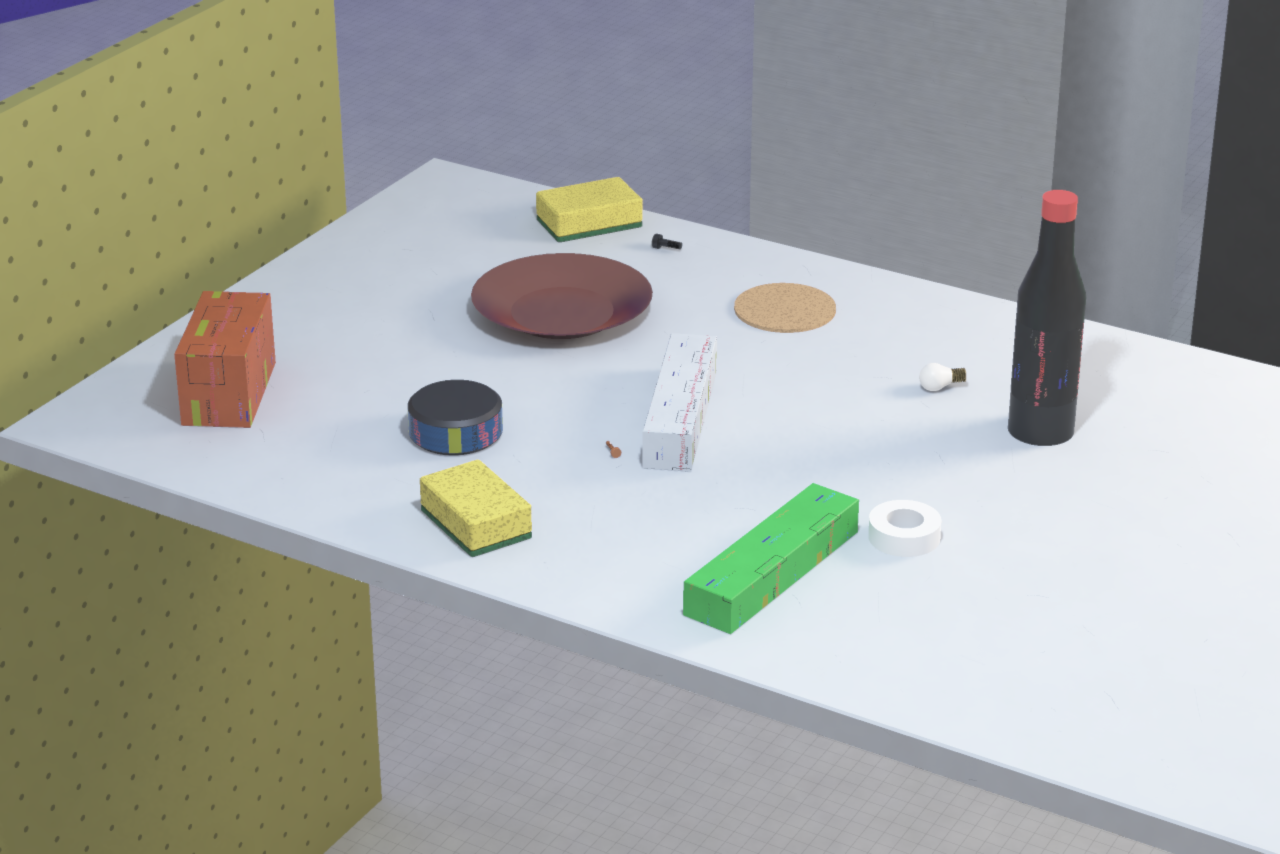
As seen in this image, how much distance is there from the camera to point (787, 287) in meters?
2.698

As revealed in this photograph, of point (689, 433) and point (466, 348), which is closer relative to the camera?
point (689, 433)

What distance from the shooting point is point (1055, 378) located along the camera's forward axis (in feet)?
7.873

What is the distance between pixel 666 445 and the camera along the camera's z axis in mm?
2385

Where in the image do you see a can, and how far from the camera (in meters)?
[455,417], 2.409 meters

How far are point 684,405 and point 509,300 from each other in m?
0.319

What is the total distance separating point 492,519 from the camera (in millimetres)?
2266

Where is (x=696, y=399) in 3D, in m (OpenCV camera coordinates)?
(0.051, -0.025, 2.429)

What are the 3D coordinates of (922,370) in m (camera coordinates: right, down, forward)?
(0.261, -0.052, 2.514)

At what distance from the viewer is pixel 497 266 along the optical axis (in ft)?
8.850

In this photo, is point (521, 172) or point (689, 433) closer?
point (689, 433)

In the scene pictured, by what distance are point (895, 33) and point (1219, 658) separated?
191.7 centimetres

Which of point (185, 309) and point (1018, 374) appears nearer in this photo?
point (1018, 374)

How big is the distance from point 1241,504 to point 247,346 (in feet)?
2.913

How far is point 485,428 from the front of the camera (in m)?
2.415

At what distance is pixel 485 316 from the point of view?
2.604 metres

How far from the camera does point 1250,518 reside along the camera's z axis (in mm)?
2326

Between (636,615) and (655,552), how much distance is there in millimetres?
96
